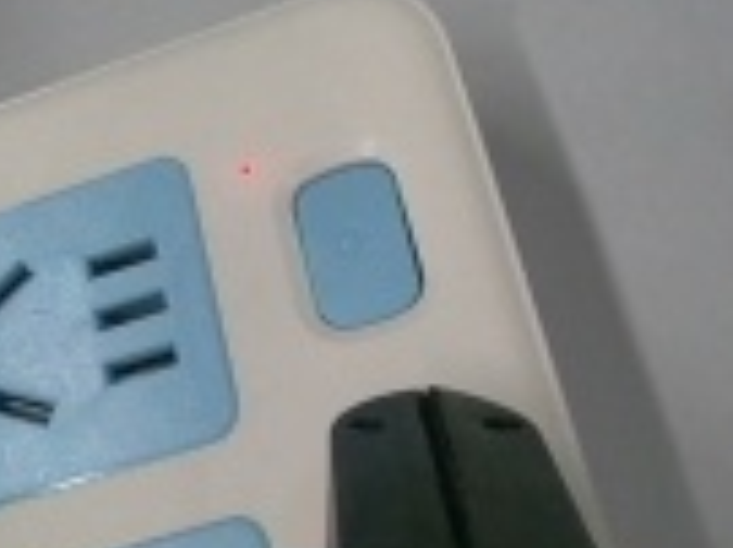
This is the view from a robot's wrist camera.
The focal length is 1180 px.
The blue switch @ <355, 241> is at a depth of 12 cm.
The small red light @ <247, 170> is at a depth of 13 cm.
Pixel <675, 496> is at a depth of 14 cm.
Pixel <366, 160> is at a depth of 13 cm.
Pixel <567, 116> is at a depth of 16 cm.
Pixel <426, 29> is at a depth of 13 cm.
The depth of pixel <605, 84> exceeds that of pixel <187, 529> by 4 cm.
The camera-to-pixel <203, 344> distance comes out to 12 cm.
